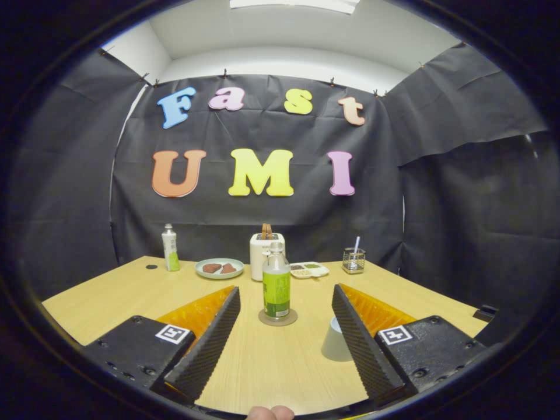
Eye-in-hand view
Q: I want to know how far the plate at pixel x=219, y=268 is from the camera.
Options: 69.5 centimeters | 97.8 centimeters
A: 69.5 centimeters
Q: Is the round coaster at pixel x=279, y=321 less than 15 centimeters away from where the picture was taken?
Options: No | Yes
A: No
Q: Could you figure out which of the bottle at pixel x=276, y=281 and the white toaster at pixel x=263, y=248 is farther away?
Options: the bottle | the white toaster
A: the white toaster
Q: Range to the point at x=168, y=101?
Options: 84.6 centimeters | 51.7 centimeters | 138.7 centimeters
A: 84.6 centimeters
